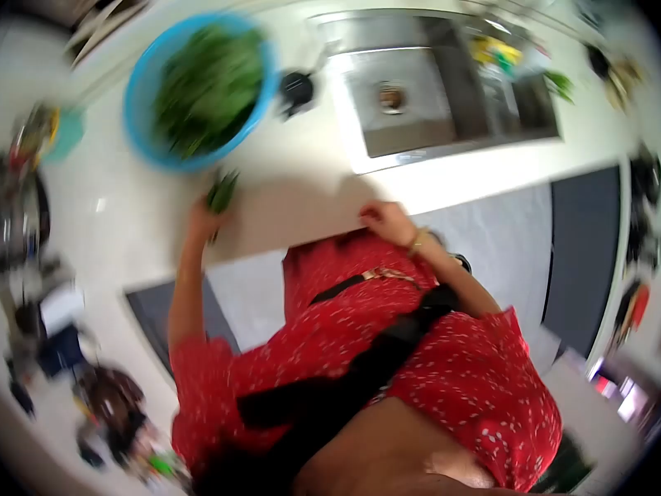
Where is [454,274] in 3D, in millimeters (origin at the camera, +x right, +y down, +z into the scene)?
(193, 43, 362)

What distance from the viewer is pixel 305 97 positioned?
42.1 cm

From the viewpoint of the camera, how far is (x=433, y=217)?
4.572ft

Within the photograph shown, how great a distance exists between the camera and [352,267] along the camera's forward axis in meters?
0.484

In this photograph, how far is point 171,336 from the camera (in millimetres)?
325

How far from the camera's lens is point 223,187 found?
1.490ft

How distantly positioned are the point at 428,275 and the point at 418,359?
0.193 meters

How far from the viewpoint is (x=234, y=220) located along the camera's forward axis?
0.520 m

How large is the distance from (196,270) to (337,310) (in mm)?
282

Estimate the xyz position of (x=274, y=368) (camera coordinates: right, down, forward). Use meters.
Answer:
(-0.052, 0.114, 0.217)

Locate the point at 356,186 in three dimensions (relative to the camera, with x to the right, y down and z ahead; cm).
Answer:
(5.6, -13.0, 52.6)

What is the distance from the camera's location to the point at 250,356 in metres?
0.238

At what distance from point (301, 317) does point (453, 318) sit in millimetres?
159

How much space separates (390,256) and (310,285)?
0.176 meters

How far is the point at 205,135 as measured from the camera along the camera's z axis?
1.351 feet

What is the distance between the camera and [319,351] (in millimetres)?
225
